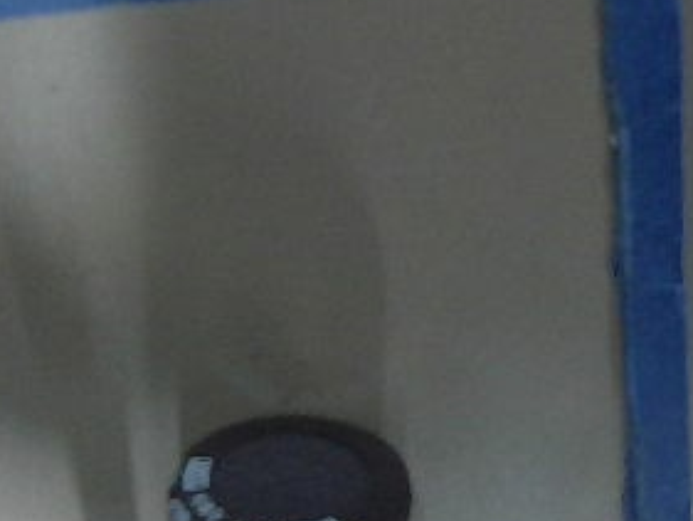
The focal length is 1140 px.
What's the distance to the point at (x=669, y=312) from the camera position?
15.1 cm
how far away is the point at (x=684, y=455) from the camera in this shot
16.0 cm
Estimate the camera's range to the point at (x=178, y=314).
15.1 cm
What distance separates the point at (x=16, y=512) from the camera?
16.4 cm
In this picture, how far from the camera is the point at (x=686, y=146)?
14.1 cm
